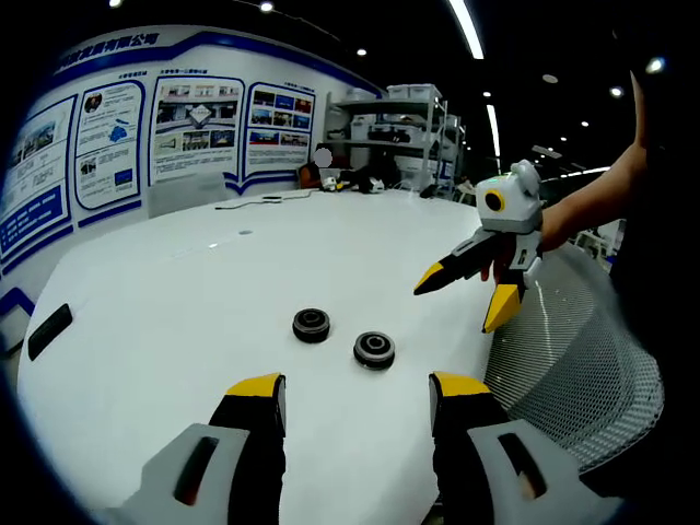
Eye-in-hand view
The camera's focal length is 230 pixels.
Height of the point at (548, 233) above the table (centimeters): 15.4
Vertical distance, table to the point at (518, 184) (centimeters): 19.8
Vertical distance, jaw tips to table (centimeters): 8.6
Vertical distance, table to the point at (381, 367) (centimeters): 0.0
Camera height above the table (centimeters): 18.9
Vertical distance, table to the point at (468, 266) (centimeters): 8.8
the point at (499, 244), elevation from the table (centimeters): 12.0
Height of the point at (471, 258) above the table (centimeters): 9.8
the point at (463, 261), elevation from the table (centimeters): 9.4
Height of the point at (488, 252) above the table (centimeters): 10.8
